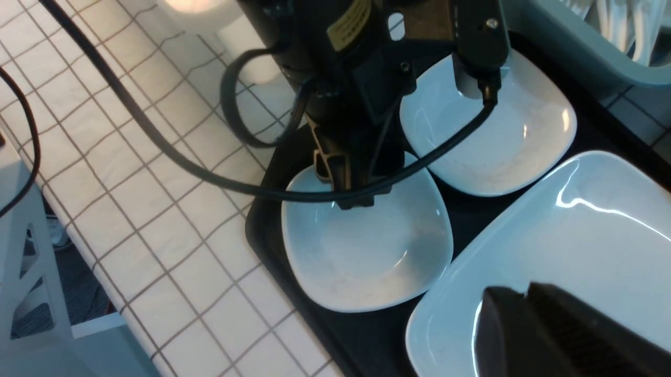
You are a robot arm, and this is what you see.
Give a pixel on the tiled tabletop, and its distance along the optical axis in m. Answer in JSON.
Answer: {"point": [131, 146], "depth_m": 0.440}
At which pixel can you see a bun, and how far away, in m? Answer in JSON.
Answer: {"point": null, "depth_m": null}
Could you estimate how far the plate seen at <577, 235> is from the camera in m? Answer in JSON.
Answer: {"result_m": 0.371}
distance from the surface at <341, 288> to the surface at <62, 42> in m? Answer in JSON.
Answer: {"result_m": 0.384}
From this vantage point, how far off is the surface at <551, 273> in m? Answer in JSON.
Answer: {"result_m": 0.364}
